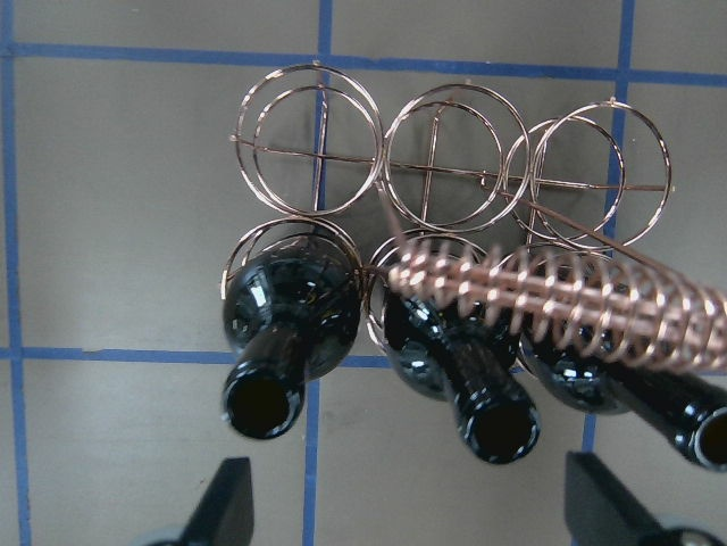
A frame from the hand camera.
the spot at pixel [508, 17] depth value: 0.41 m.
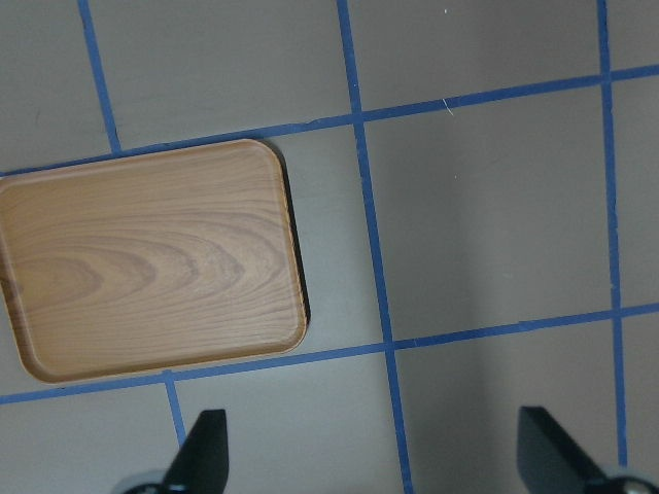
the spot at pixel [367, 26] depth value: 0.45 m.
